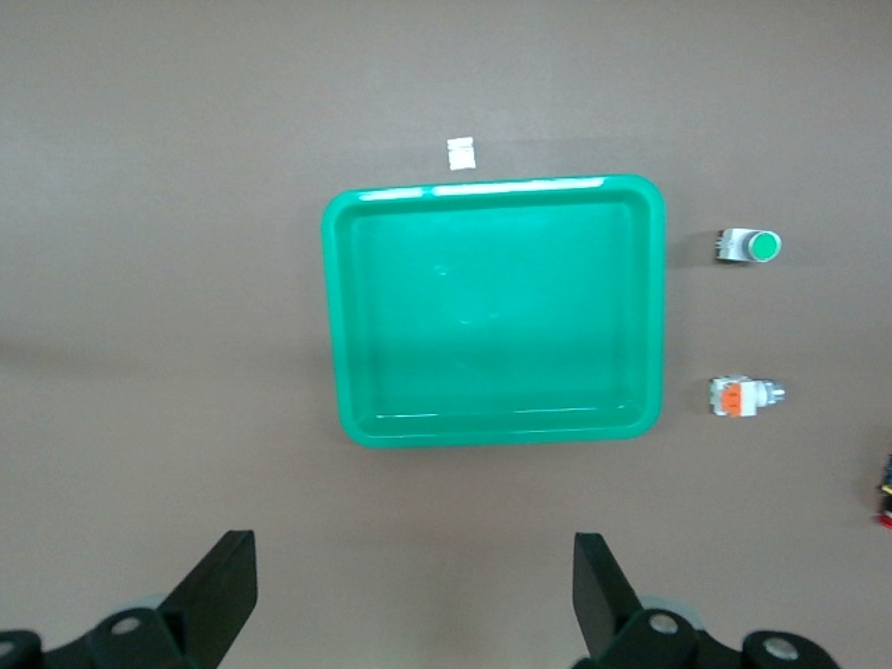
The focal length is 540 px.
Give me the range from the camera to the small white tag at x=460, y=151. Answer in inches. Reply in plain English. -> Along the camera's viewing axis, the small white tag at x=460, y=151 is 21.0 inches out.
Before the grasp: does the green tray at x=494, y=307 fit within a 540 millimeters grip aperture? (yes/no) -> yes
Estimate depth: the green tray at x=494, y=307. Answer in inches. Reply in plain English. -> From the viewpoint of this photo, the green tray at x=494, y=307 is 22.4 inches away.
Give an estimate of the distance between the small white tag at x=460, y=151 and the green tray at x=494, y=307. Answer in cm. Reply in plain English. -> Measured point to point, the small white tag at x=460, y=151 and the green tray at x=494, y=307 are 16.1 centimeters apart.
